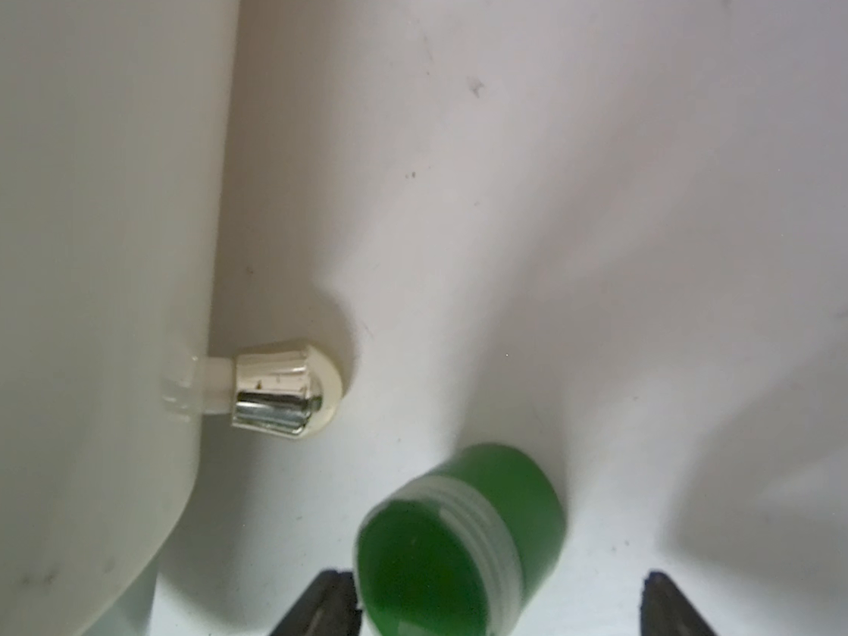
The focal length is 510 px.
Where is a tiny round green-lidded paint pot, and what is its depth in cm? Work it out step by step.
Position in the image: (459, 543)
Edge pixels: (394, 493), (520, 612)
Size in pixels = sqrt((520 - 394)**2 + (612 - 493)**2) = 173 px
Physical size ~ 3.1 cm
Depth = focal length * physical size / size in pixels = 510 * 3.1 / 173 = 9.1 cm
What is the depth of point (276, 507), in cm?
16.7
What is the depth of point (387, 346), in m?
0.14
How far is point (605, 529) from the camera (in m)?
0.11
